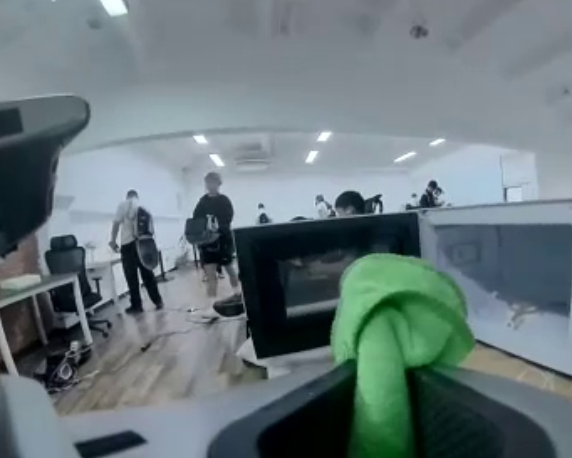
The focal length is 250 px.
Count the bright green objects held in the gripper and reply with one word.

One

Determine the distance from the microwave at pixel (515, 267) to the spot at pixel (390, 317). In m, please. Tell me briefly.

Best guess: 0.59 m.

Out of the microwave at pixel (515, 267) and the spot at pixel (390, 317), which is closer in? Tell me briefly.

The spot at pixel (390, 317), it seems.

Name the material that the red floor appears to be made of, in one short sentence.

The floor isn't red; it's a brownish-grey, wood-look floor.

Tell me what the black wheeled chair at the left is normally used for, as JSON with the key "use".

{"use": "sitting on"}

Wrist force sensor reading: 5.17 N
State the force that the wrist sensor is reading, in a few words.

5.17 N

